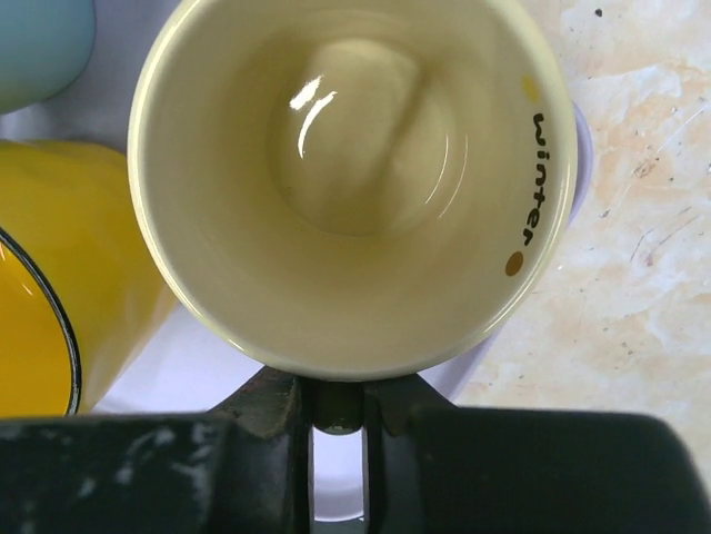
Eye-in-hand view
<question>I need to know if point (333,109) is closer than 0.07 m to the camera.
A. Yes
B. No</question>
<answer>B</answer>
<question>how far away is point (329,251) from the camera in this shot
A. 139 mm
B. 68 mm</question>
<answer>A</answer>
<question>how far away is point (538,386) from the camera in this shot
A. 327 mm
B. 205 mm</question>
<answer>B</answer>
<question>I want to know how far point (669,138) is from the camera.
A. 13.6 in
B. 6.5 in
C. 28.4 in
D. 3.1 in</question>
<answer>B</answer>
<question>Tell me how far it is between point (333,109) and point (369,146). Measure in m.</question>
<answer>0.016 m.</answer>
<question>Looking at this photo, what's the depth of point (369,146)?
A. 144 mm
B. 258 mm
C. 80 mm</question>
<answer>A</answer>
